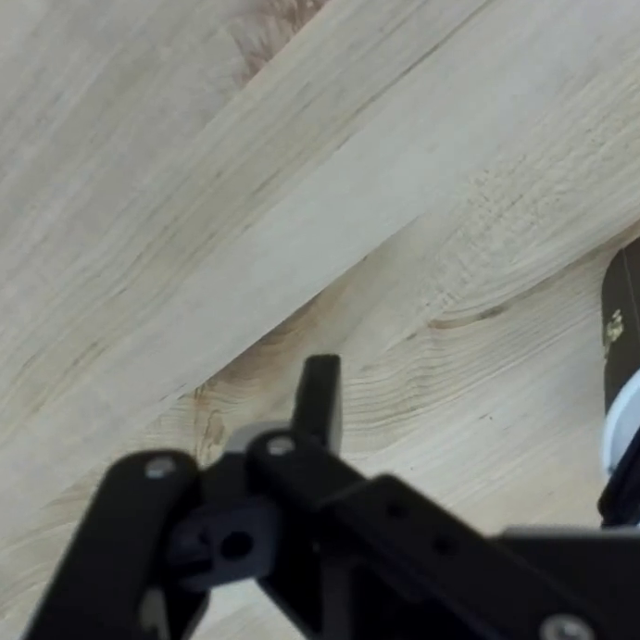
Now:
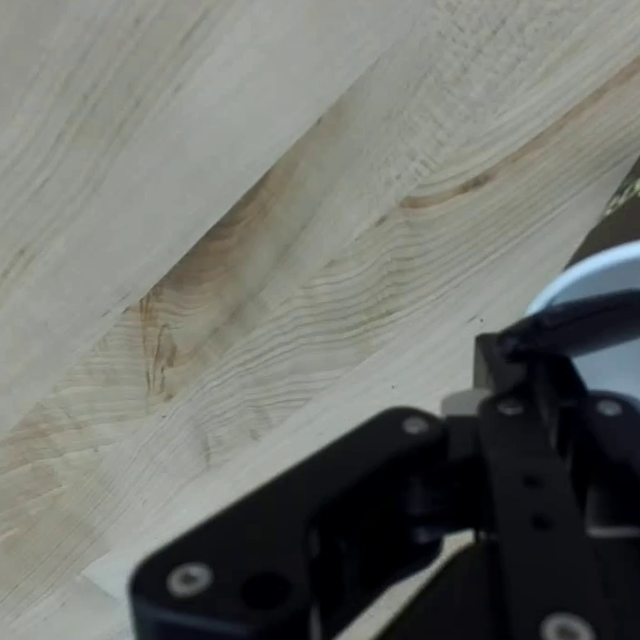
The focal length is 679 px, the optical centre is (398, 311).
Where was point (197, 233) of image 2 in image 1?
[252, 338]
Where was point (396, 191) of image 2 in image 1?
[425, 315]
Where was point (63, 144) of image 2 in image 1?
[142, 263]
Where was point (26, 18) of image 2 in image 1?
[122, 166]
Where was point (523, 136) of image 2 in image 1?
[533, 280]
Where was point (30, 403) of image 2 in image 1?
[83, 469]
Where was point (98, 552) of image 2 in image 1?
hidden
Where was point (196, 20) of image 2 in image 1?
[268, 177]
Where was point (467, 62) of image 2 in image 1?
[490, 223]
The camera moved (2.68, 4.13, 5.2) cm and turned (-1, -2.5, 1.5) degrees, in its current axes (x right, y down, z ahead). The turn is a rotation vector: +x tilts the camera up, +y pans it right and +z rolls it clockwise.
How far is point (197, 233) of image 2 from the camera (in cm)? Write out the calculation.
In image 1: (252, 338)
Lens distortion: small
Corrected for the turn = (252, 338) rotated by (1, 2.5, -1.5) degrees = (283, 329)
Disparity in y = 329 − 233 = 96 px
Pixels from centre = 329 − 311 = 18 px
Depth = (focal length × move down − pixels from centre × move ahead) / disparity = (679 × 4.13 − 18 × 5.2) / 96 = (2804.27 − 93.6) / 96 = 2710.67 / 96 = 28.2 cm
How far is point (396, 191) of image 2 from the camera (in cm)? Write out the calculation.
In image 1: (425, 315)
Lens distortion: small
Corrected for the turn = (425, 315) rotated by (1, 2.5, -1.5) degrees = (455, 302)
Disparity in y = 302 − 191 = 111 px
Pixels from centre = 302 − 311 = -9 px
Depth = (focal length × move down − pixels from centre × move ahead) / disparity = (679 × 4.13 − (-9) × 5.2) / 111 = (2804.27 − (-46.8)) / 111 = 2851.07 / 111 = 25.7 cm
